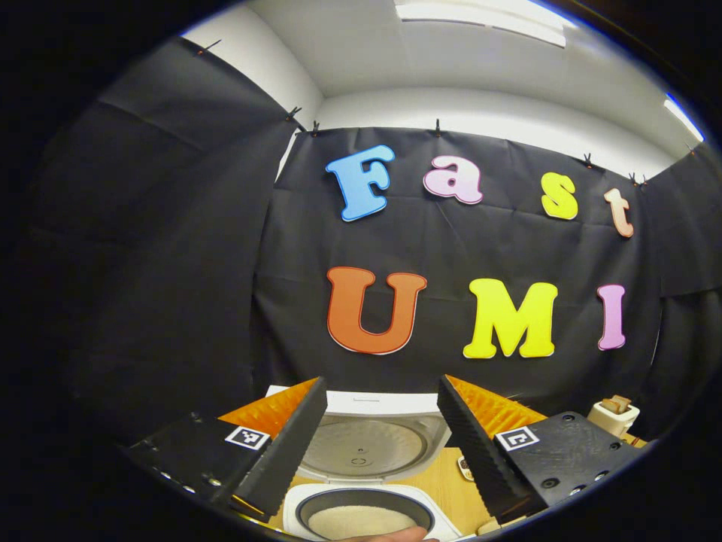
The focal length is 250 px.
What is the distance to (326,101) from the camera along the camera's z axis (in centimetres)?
136.8

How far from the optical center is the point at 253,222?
71.8 cm

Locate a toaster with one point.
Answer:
(613, 415)

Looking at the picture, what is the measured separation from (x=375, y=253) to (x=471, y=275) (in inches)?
11.90

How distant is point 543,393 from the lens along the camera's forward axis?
520mm

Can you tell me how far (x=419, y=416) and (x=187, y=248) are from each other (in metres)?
0.664

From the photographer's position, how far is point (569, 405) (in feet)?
1.510

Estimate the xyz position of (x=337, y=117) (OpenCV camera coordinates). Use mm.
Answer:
(-192, -1113, 1247)

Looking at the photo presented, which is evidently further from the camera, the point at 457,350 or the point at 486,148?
the point at 486,148

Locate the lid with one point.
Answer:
[363, 444]

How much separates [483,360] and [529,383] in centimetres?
20.6

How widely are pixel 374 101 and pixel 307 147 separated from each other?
876 mm

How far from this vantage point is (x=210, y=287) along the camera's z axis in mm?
593

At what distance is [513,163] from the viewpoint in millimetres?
682

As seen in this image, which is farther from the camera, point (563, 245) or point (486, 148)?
point (486, 148)

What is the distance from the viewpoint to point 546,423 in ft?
0.176

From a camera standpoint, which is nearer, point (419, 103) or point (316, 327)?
point (316, 327)

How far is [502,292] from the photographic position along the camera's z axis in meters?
0.631

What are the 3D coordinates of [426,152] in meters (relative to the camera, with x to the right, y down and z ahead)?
(0.230, -0.505, 0.770)
